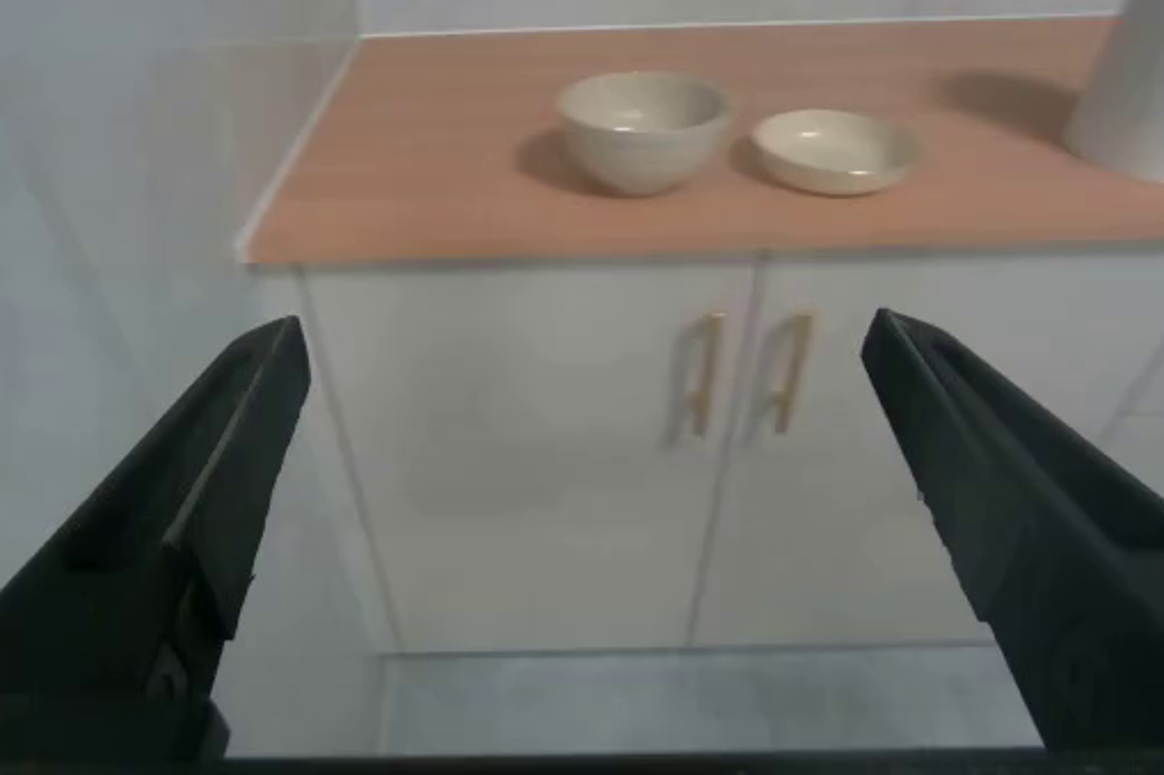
(1) With x increasing rightward, is the step dx from the brass handle to the image centre positive?
A. no B. yes
Solution: A
(2) If the camera pans right, will the brass handle drift toward the middle of the frame?
A. yes B. no
Solution: A
